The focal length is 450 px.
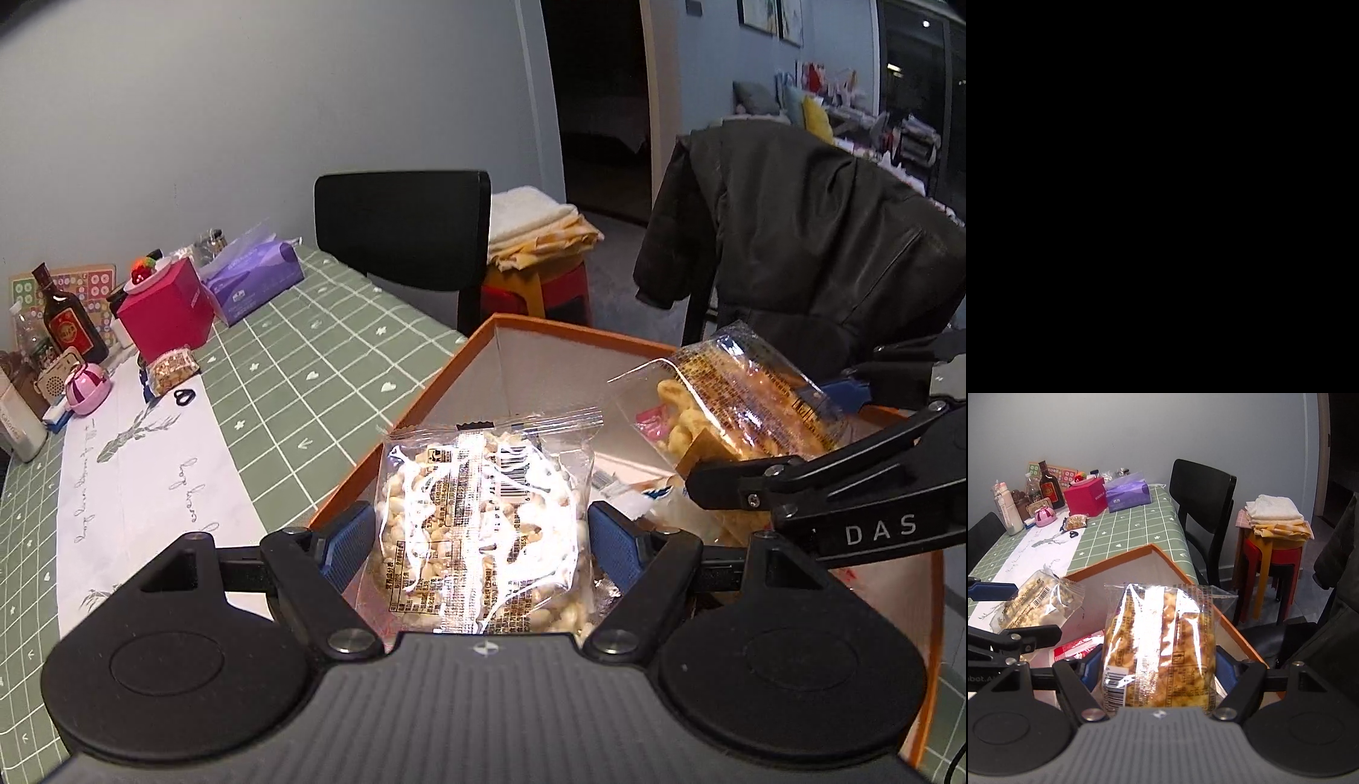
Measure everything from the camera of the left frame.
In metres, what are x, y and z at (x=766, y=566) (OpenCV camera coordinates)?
(0.059, 0.034, 0.076)

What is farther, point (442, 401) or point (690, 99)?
point (690, 99)

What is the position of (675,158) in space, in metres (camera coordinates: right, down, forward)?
(0.307, -0.395, 0.603)

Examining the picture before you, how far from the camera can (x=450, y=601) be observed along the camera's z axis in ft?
0.420

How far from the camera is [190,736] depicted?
0.033m

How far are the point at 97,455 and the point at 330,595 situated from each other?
0.635 metres

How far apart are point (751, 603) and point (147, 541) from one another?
47.9 cm

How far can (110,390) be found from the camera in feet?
1.859

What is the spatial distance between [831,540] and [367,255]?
0.758 m

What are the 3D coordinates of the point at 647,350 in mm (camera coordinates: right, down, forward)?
(95, -31, 252)

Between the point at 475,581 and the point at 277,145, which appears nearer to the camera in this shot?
the point at 475,581

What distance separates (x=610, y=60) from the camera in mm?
1828

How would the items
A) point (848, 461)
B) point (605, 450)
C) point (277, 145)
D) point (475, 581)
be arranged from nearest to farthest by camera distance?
point (848, 461) → point (475, 581) → point (605, 450) → point (277, 145)

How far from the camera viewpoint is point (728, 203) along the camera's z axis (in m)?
0.492

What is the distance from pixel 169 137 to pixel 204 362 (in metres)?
0.510

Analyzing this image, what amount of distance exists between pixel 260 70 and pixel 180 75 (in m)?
0.174

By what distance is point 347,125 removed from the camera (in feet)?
2.769

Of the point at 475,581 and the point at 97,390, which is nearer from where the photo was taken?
the point at 475,581

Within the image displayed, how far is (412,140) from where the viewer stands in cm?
96.4

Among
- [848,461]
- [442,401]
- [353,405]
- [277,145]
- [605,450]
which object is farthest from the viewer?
[277,145]

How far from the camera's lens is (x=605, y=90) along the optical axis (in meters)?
2.143

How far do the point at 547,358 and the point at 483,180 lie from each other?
345mm

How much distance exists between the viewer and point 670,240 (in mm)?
690
